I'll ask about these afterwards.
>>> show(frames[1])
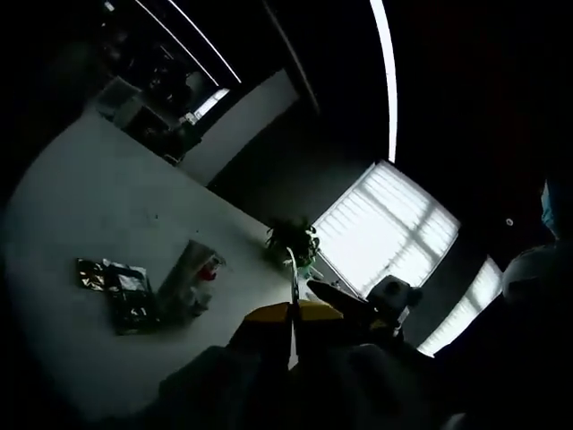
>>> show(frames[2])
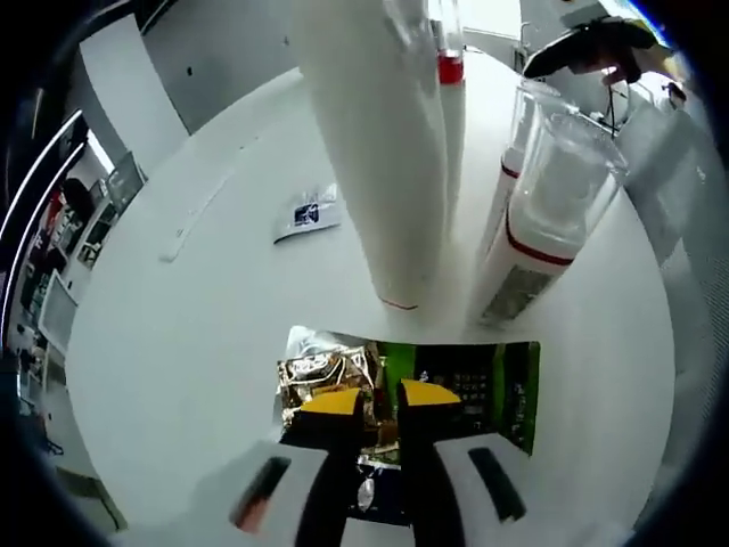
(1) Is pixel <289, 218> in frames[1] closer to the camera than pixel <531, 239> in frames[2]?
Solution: No
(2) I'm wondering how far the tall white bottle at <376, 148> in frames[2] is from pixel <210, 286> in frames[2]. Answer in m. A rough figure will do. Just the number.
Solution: 0.2
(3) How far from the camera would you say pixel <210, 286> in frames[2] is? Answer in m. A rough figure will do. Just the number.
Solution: 0.2
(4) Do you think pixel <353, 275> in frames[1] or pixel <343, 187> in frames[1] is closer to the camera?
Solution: pixel <353, 275> in frames[1]
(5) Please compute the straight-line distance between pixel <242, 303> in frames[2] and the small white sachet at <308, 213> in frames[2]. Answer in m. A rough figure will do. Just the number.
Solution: 0.1
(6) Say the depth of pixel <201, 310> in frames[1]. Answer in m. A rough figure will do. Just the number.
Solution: 0.3
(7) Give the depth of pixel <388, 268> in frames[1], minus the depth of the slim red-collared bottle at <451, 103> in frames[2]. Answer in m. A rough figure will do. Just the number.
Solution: 2.2
